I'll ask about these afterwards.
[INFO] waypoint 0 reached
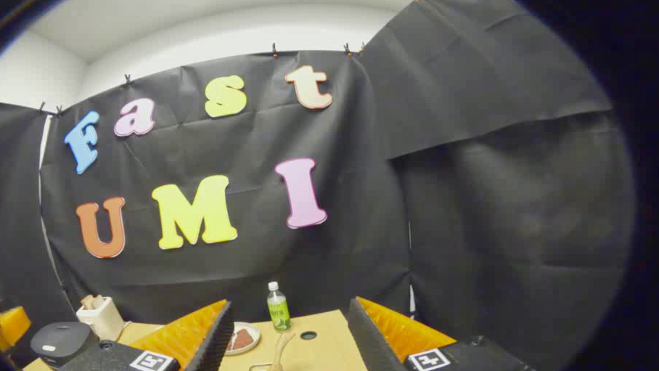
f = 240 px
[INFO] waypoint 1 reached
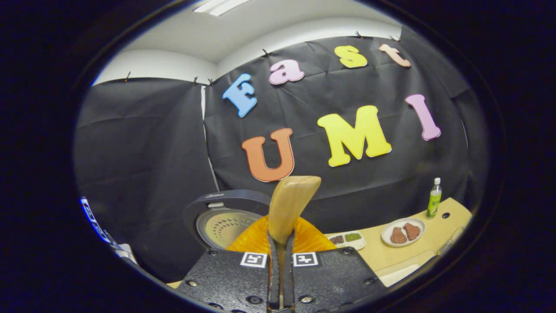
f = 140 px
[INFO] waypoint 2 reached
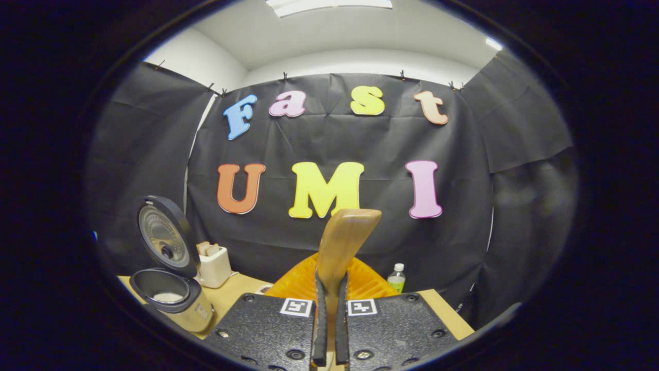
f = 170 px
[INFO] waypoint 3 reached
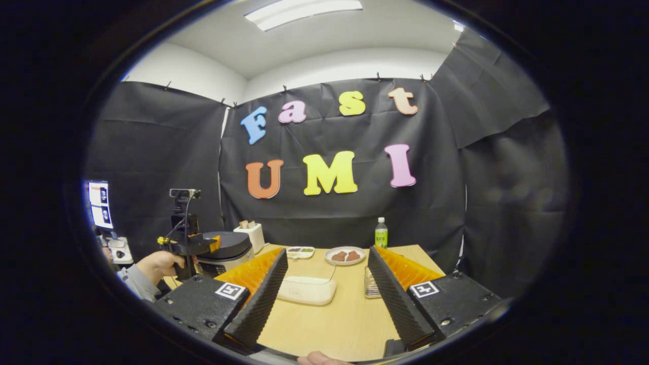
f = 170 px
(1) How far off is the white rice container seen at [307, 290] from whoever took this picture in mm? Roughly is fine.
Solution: 399 millimetres
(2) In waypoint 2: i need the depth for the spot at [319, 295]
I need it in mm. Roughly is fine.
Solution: 75 millimetres
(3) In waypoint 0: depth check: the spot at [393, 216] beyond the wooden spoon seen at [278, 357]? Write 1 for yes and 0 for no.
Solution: 1
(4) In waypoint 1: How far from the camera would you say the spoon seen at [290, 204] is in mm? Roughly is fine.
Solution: 96 millimetres
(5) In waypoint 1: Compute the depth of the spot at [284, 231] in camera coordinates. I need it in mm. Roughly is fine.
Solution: 98 millimetres
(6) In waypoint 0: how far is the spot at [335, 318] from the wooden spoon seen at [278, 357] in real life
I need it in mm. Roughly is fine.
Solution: 396 millimetres
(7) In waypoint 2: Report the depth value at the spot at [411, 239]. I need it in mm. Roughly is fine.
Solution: 718 millimetres
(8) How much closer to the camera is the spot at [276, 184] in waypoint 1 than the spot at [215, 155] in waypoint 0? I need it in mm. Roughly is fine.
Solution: 171 millimetres
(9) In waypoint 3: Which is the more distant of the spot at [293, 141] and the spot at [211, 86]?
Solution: the spot at [211, 86]
